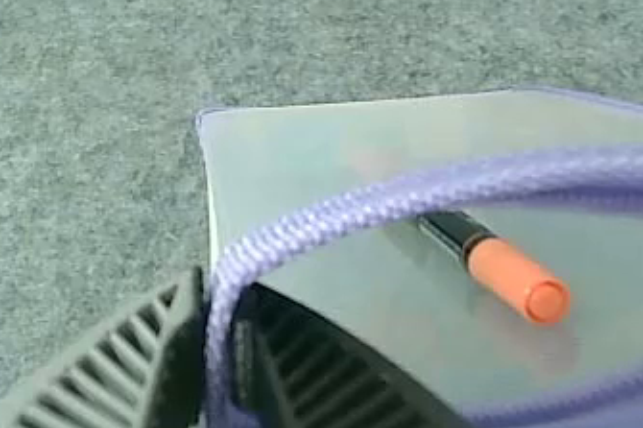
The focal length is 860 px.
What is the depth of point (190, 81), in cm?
34.3
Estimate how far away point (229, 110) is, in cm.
33.4
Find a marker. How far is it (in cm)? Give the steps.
Location: (490, 258)
Edges: (479, 283), (508, 245)
Span in the image = sqrt((508 - 479)**2 + (283 - 245)**2) = 48 px
Actual span ~ 1.5 cm
Depth = focal length * actual span / span in the image = 860 * 1.5 / 48 = 26.9 cm
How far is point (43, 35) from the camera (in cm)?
36.3
